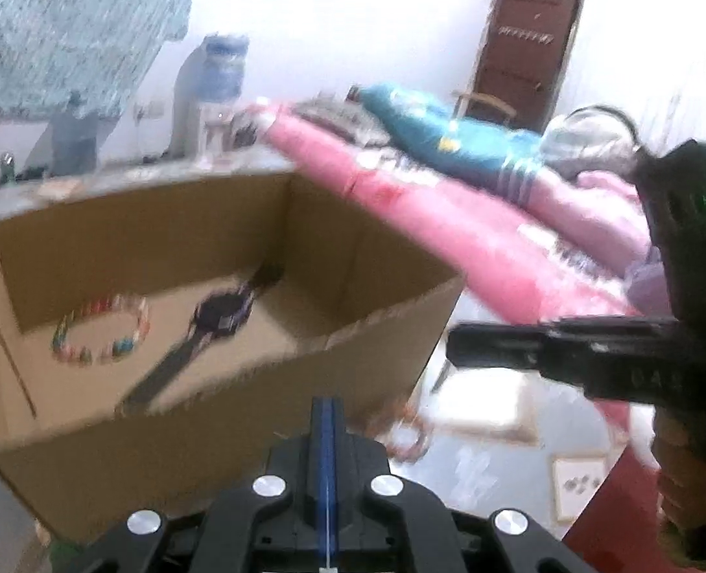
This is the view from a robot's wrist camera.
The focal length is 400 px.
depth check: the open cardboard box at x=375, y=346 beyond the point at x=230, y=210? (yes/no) No.
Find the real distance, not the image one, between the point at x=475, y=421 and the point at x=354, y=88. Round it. 152 centimeters.
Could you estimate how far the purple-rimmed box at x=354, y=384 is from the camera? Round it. I can't find the purple-rimmed box in this picture.
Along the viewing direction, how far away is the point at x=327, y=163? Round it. 73 centimeters.
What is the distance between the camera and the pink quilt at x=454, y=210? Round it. 64 centimeters.
